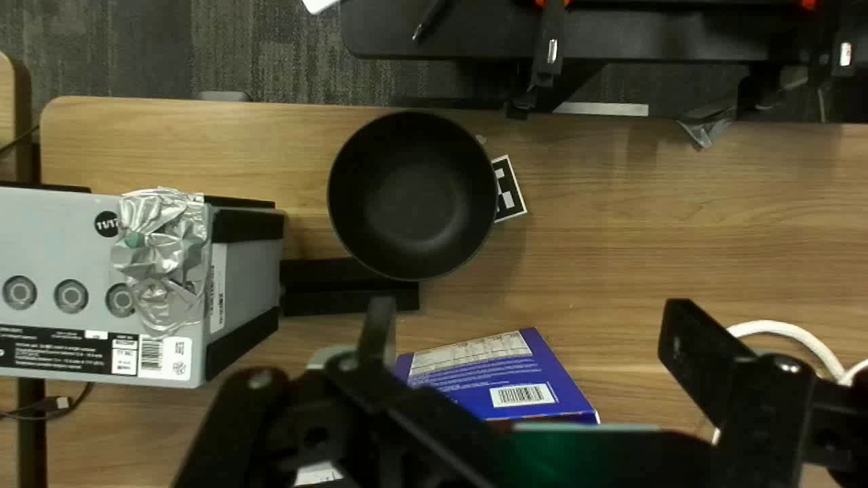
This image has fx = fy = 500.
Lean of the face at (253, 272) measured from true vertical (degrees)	1°
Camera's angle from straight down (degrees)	3°
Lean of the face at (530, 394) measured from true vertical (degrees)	3°
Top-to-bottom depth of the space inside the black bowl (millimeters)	56mm
